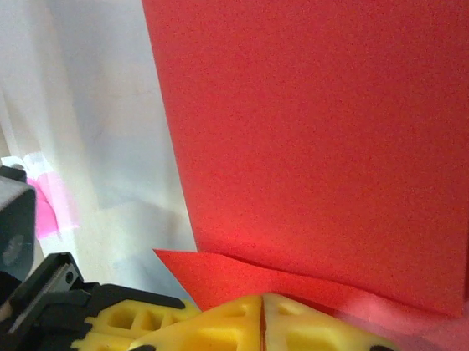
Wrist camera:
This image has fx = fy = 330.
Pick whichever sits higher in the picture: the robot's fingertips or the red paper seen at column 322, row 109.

The red paper seen at column 322, row 109

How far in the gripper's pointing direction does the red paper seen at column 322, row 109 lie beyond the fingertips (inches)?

0.3 inches

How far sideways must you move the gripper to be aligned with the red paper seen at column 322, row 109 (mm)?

Right: 13 millimeters

